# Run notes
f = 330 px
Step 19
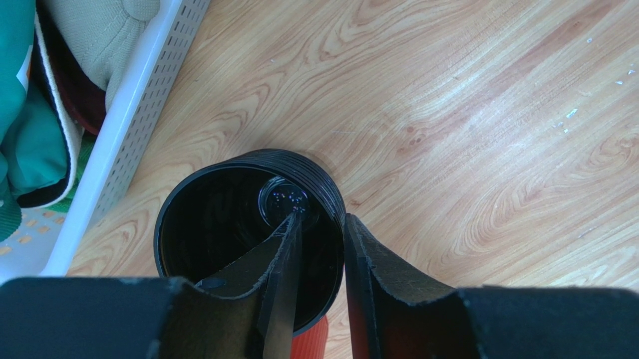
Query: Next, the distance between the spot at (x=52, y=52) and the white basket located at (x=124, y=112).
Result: Roughly 44 millimetres in a straight line.
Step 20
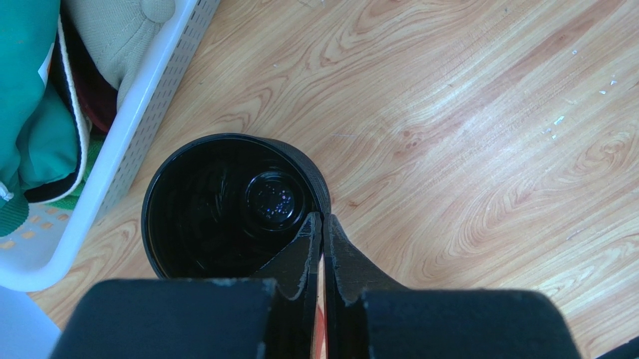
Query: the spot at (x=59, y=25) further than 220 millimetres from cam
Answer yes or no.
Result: No.
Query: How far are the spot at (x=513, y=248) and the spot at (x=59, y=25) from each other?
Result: Approximately 356 millimetres.
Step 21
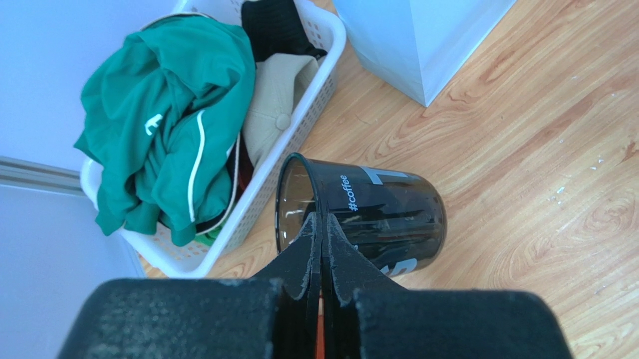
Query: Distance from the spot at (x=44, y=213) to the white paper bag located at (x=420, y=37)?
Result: Just about 604 millimetres.
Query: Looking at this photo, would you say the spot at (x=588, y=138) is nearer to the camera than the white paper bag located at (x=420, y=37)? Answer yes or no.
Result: No.
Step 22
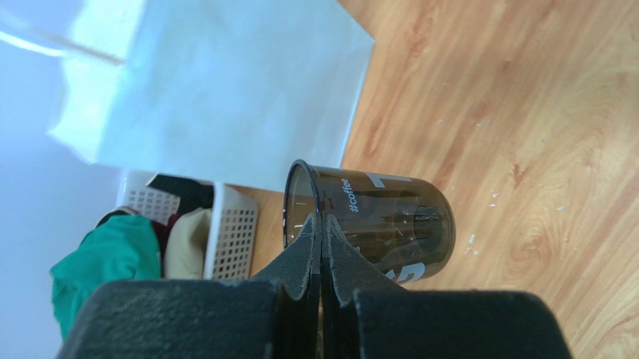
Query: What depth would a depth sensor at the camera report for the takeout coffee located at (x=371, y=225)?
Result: Its depth is about 155 millimetres.
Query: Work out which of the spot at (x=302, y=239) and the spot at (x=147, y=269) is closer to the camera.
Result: The nearer one is the spot at (x=302, y=239).
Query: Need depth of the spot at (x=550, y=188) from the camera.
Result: It's roughly 289 millimetres from the lens.
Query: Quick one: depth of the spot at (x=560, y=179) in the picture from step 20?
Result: The spot at (x=560, y=179) in the picture from step 20 sits about 277 millimetres away.
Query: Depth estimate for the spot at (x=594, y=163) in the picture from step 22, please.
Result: Maybe 273 millimetres.
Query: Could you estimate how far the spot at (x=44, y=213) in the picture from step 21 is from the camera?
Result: Roughly 511 millimetres.
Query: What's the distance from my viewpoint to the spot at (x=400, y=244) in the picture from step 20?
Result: Roughly 300 millimetres from the viewpoint.
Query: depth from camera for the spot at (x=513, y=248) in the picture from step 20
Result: Close to 292 millimetres.
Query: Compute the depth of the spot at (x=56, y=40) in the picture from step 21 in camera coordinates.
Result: Its depth is about 409 millimetres.
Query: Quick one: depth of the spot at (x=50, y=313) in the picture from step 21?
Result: It's about 426 millimetres away.
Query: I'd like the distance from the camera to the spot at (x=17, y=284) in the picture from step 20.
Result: Maybe 219 millimetres.
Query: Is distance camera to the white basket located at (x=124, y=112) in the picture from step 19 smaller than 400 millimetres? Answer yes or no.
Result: Yes.
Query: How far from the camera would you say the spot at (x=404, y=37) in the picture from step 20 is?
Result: Roughly 267 millimetres.
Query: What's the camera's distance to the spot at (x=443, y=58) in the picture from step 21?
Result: Its depth is about 339 millimetres.
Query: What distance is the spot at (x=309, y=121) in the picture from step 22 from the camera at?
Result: 347 millimetres or so.
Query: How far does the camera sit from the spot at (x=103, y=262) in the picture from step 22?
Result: 350 millimetres from the camera.
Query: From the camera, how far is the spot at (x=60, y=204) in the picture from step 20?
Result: Approximately 261 millimetres.
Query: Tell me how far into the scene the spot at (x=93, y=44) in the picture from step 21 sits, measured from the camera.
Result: Depth: 436 millimetres.
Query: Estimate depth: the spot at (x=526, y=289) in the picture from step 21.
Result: The depth is 336 millimetres.
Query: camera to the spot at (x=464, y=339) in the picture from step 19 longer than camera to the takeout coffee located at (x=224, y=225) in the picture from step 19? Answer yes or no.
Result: No.
